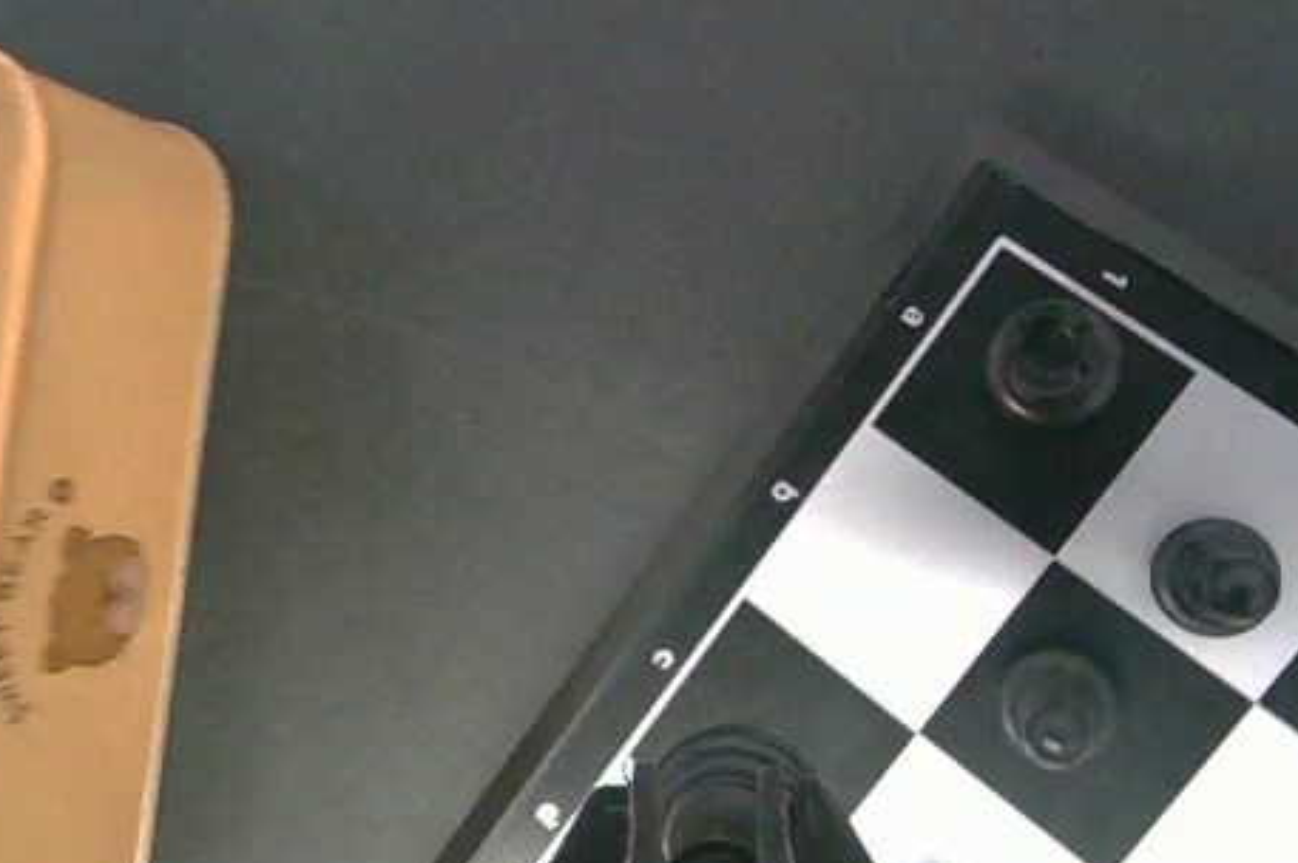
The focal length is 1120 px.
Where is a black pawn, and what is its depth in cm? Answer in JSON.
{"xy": [1217, 580], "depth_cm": 14.2}
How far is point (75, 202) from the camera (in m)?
0.179
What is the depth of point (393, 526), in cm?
20.4
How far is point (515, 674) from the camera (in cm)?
19.5
